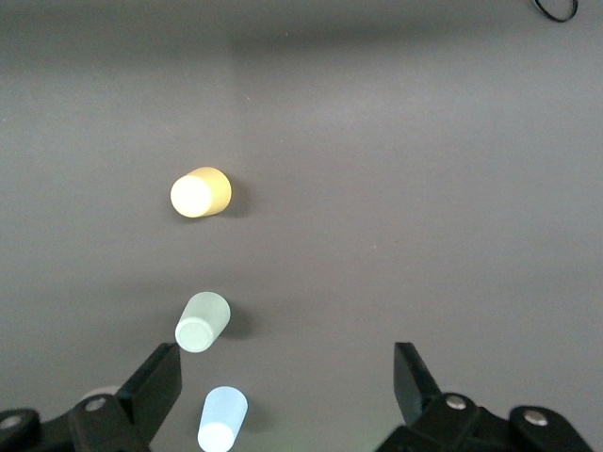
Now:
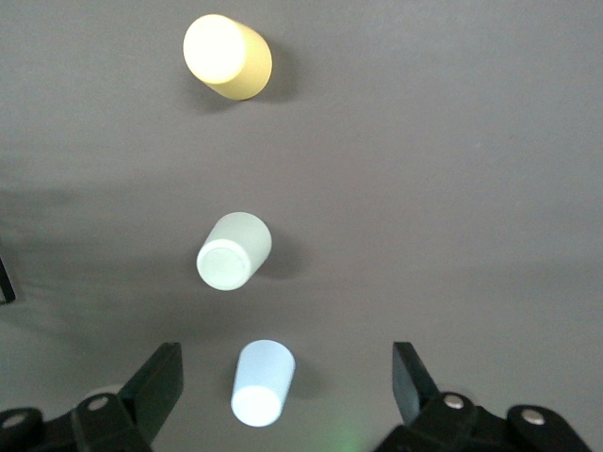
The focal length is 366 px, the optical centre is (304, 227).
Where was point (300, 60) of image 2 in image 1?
[250, 190]
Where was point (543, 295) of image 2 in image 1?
[428, 349]
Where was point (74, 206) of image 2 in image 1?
[82, 287]
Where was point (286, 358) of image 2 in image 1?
[241, 400]
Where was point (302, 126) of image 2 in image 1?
[252, 233]
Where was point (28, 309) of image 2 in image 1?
[37, 365]
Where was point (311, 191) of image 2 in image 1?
[259, 277]
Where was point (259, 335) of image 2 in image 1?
[221, 383]
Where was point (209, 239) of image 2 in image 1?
[183, 316]
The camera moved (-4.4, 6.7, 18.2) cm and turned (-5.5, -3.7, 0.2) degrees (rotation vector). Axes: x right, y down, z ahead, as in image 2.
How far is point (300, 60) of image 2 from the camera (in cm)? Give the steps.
In image 1: (250, 190)
Lens distortion: small
Corrected for the turn = (250, 190) rotated by (5.5, 3.7, -0.2) degrees = (273, 155)
Shift in y = 155 - 60 = 95 px
Pixels from centre = 155 - 227 = -72 px
Depth = (focal length · move down - pixels from centre · move ahead) / shift = (366 · 6.7 - (-72) · 18.2) / 95 = (2452.2 - (-1310.4)) / 95 = 3762.6 / 95 = 39.6 cm
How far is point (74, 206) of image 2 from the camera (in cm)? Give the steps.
In image 1: (82, 287)
Lens distortion: small
Corrected for the turn = (82, 287) rotated by (5.5, 3.7, -0.2) degrees = (115, 251)
Shift in y = 251 - 206 = 45 px
Pixels from centre = 251 - 227 = 24 px
Depth = (focal length · move down - pixels from centre · move ahead) / shift = (366 · 6.7 - 24 · 18.2) / 45 = (2452.2 - 436.8) / 45 = 2015.4 / 45 = 44.8 cm
